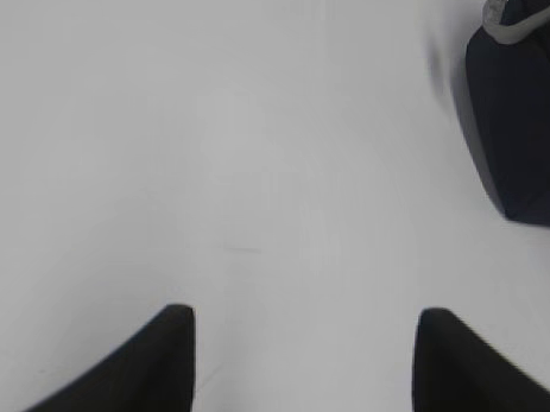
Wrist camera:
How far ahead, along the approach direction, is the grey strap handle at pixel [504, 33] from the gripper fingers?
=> 410 mm.
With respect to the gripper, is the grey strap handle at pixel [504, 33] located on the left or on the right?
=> Right.
